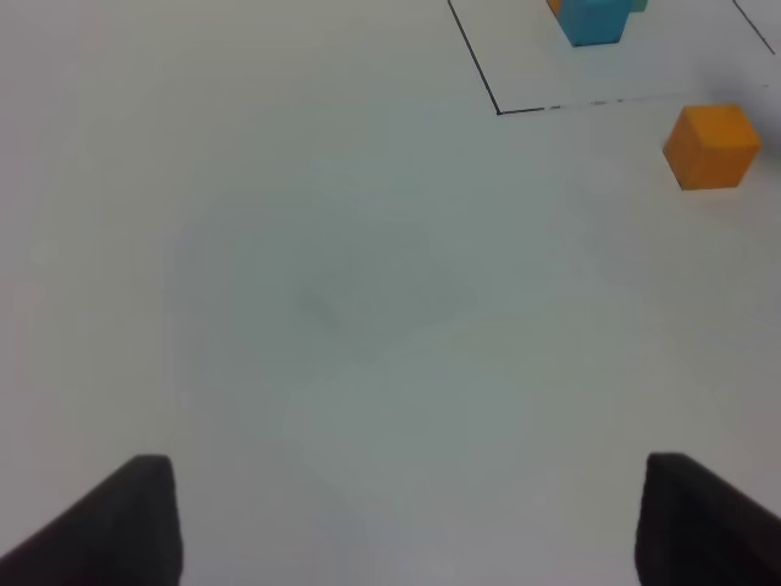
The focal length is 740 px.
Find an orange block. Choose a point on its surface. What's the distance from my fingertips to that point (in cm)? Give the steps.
Where the fingertips would meet: pixel (417, 478), depth ≈ 12.4 cm
Orange block: pixel (712, 147), depth ≈ 47.1 cm
Forward = object depth - fingertip depth = 47.1 - 12.4 = 34.7 cm
Right of the fingertips ≈ 19.5 cm
Down from the fingertips ≈ -12.5 cm
Total distance = √(forward² + right² + down²) = √(34.7² + 19.5² + (-12.5)²) = 41.7 cm
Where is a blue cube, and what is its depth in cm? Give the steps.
Location: (590, 21)
Edge pixels: (559, 23), (625, 23)
Size in pixels = 625 - 559 = 66 px
Actual size ≈ 5.1 cm
Distance = focal length · actual size / size in pixels = 740 · 5.1 / 66 = 57.2 cm
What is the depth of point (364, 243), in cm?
45.3
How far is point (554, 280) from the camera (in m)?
0.445
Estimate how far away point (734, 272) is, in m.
0.457
